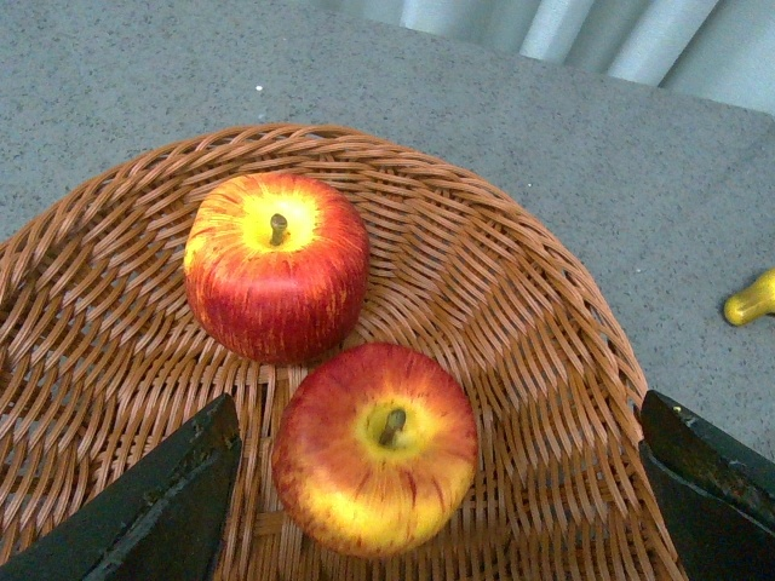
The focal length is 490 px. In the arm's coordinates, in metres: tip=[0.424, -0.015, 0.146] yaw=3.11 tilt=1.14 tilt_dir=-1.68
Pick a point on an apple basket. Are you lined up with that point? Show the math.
Apple basket: at (109, 360)
Spot straight below the gripper: (386, 466)
Gap right in the image ~ -0.106 m
Gap up in the image ~ 0.050 m
Image right, in the arm's axes = (cos(yaw), sin(yaw)) = (cos(3.11), sin(3.11)) = (-1.000, 0.032)
Image up, in the arm's axes = (-sin(yaw), cos(yaw)) = (-0.032, -1.000)
Move = gap right * image right + gap up * image up = -0.106 * (-1.000, 0.032) + 0.050 * (-0.032, -1.000) = (0.104, -0.053) m
Goal = tip + move = (0.424, -0.015) + (0.104, -0.053) = (0.528, -0.068) m
Length of the move = sqrt(0.104**2 + (-0.053)**2) = 0.117 m
Lined up (within 0.02 m)? 0.117 >= 0.02, so no
